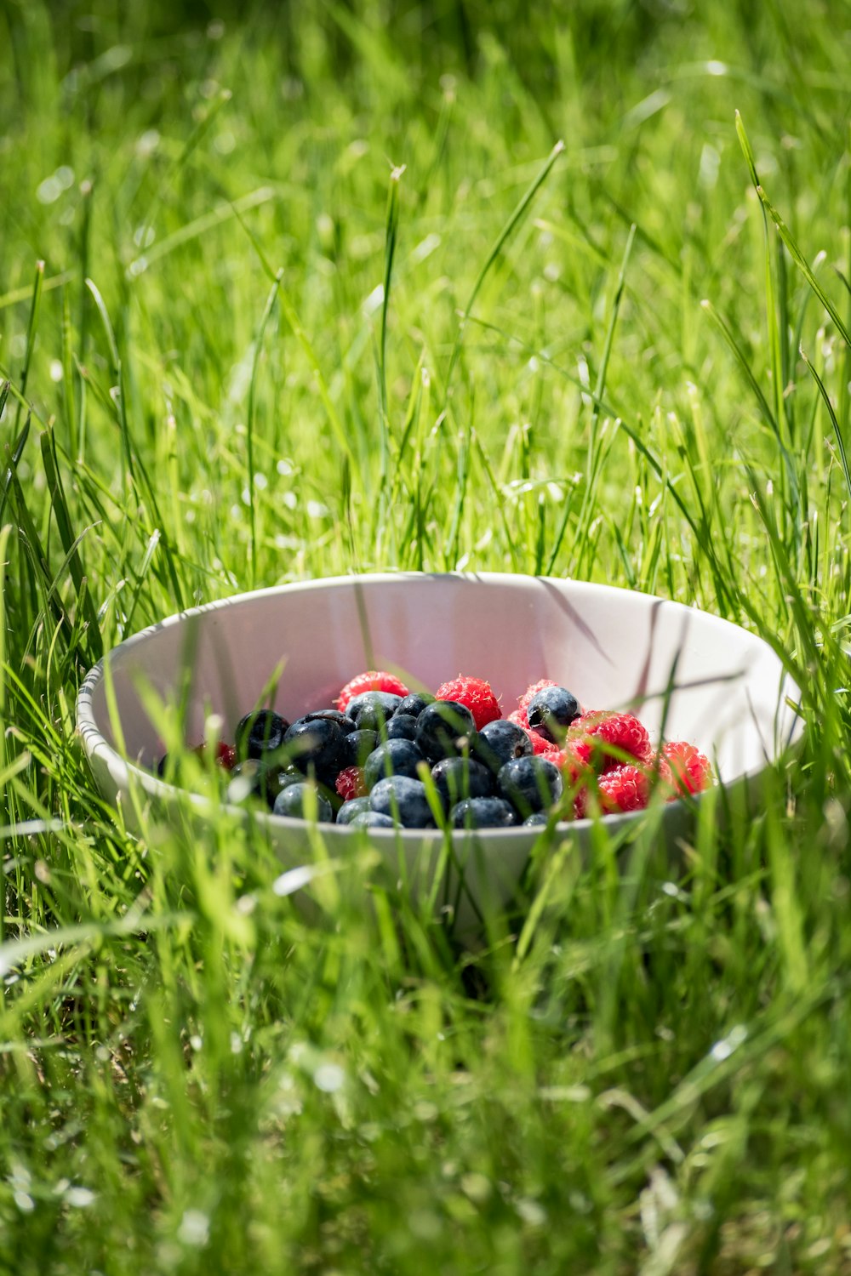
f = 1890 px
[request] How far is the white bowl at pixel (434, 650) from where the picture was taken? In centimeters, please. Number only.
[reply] 50.2
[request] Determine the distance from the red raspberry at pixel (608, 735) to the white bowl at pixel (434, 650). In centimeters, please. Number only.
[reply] 8.0
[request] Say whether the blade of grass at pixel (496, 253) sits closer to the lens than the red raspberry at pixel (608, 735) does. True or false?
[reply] false
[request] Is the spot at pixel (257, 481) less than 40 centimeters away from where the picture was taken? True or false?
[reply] false
